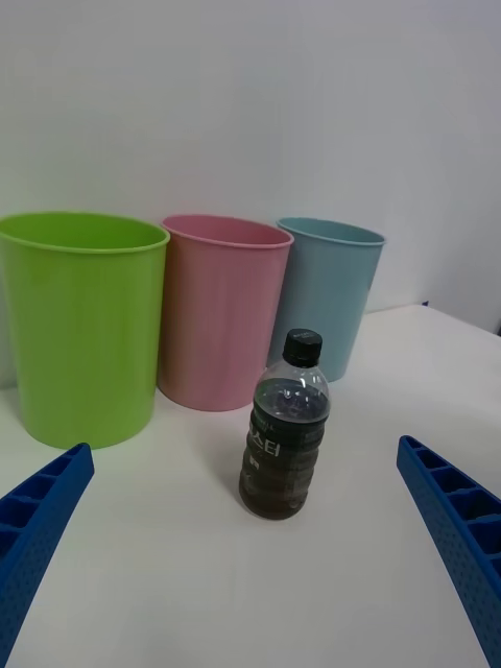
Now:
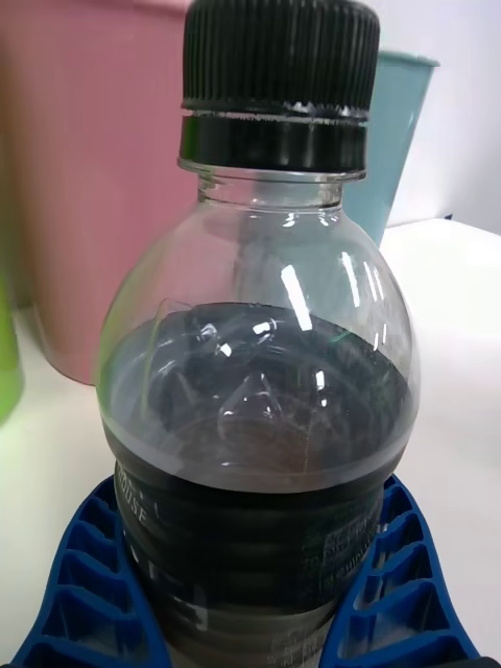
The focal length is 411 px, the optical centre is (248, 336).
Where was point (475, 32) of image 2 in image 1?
[431, 190]
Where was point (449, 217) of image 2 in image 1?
[425, 303]
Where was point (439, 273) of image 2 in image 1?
[405, 350]
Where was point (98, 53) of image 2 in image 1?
[224, 264]
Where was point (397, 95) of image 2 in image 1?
[361, 261]
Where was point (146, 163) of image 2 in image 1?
[236, 303]
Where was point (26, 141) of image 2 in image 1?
[184, 291]
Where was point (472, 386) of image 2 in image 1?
[405, 422]
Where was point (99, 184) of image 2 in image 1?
[214, 310]
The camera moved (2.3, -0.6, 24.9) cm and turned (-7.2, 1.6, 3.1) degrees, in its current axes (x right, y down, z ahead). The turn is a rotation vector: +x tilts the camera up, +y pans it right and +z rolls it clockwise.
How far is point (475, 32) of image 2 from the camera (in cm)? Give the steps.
In image 1: (431, 190)
Lens distortion: small
Corrected for the turn = (431, 190) rotated by (7.2, -1.6, -3.1) degrees = (417, 121)
Parallax in y = 121 − 32 = 89 px
Pixels from centre = 121 − 336 = -215 px
Depth = (focal length × move down − pixels from centre × move ahead) ÷ parallax = (411 × (-0.6) − (-215) × 24.9) ÷ 89 = (-246.6 − (-5353.5)) ÷ 89 = 5106.9 ÷ 89 = 57.4 cm
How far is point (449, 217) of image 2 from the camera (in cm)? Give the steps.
In image 1: (425, 303)
Lens distortion: small
Corrected for the turn = (425, 303) rotated by (7.2, -1.6, -3.1) degrees = (411, 242)
Parallax in x = 411 − 449 = -38 px
Pixels from centre = 411 − 248 = 163 px
Depth = (focal length × move right − pixels from centre × move ahead) ÷ parallax = (411 × 2.3 − 163 × 24.9) ÷ (-38) = (945.3 − 4058.7) ÷ (-38) = -3113.4 ÷ (-38) = 81.9 cm
